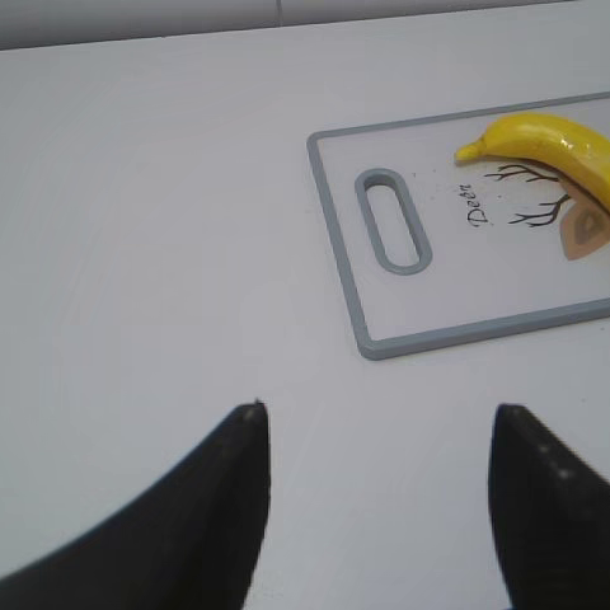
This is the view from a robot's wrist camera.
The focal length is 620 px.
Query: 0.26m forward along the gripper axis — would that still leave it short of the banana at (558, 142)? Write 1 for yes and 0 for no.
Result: 1
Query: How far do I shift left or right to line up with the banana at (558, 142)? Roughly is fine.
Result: right: 0.14m
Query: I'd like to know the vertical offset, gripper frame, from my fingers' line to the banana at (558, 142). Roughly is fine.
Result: up: 0.01m
